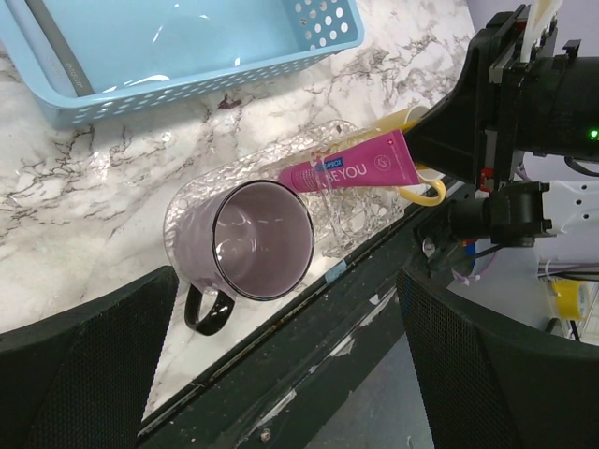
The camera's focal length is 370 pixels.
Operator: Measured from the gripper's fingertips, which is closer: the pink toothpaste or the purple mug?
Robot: pink toothpaste
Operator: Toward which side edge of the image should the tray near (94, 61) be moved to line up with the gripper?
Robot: right
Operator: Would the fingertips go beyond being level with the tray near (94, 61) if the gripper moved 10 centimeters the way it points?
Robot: no
